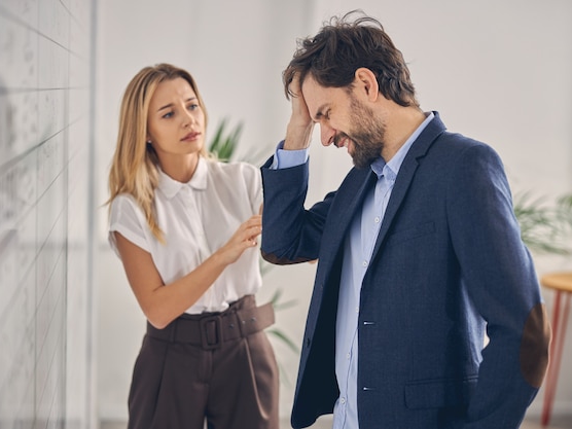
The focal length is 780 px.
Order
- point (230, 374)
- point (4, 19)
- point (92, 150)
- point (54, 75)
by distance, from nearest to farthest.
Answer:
1. point (4, 19)
2. point (54, 75)
3. point (230, 374)
4. point (92, 150)

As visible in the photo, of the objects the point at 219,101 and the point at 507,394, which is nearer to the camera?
the point at 507,394

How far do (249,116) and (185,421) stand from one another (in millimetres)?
2201

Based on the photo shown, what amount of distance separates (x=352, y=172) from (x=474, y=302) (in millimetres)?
516

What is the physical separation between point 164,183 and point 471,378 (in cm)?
121

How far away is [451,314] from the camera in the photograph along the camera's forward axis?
56.7 inches

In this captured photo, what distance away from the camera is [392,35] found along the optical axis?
165 inches

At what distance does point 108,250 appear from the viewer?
4.06m

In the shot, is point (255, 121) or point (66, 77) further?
point (255, 121)

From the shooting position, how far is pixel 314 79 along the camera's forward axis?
1.63 m

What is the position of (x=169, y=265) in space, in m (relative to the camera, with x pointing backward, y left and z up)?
(-2.29, 0.34, -0.15)

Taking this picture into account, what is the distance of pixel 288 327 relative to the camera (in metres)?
4.24

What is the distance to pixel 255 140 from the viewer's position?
4.17m

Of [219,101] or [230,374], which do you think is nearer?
[230,374]

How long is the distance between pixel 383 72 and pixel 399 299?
1.52ft

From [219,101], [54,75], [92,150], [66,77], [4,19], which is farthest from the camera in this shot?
[219,101]

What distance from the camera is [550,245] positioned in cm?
437

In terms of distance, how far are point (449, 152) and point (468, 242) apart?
189 mm

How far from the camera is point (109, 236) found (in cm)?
232

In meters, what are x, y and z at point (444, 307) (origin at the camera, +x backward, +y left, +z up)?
(-1.43, -0.29, -0.17)

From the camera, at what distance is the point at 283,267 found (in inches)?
165

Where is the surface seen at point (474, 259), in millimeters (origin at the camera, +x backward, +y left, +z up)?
(-1321, -319, -76)

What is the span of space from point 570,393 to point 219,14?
2917 millimetres
